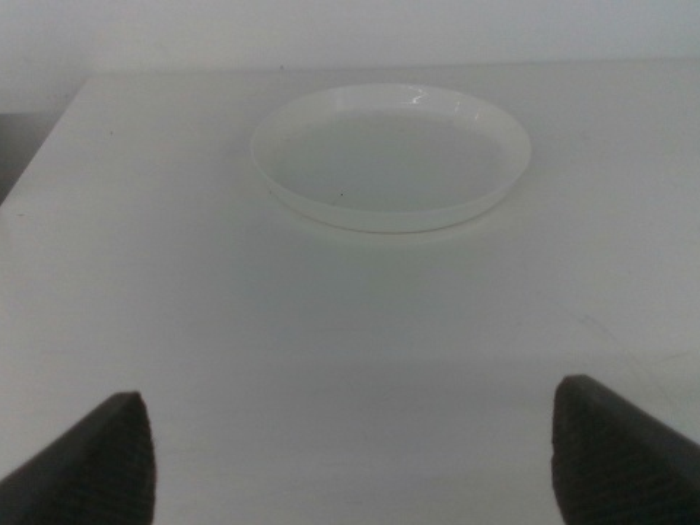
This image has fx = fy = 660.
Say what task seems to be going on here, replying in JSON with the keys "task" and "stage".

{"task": "unclear, perhaps picking up the shallow round dish or placing something in it", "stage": "the gripper is open and not touching the dish"}

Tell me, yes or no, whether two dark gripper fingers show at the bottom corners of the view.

Yes, one on each side.

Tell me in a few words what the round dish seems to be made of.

Probably smooth, glossy plastic

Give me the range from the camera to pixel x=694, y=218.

396mm

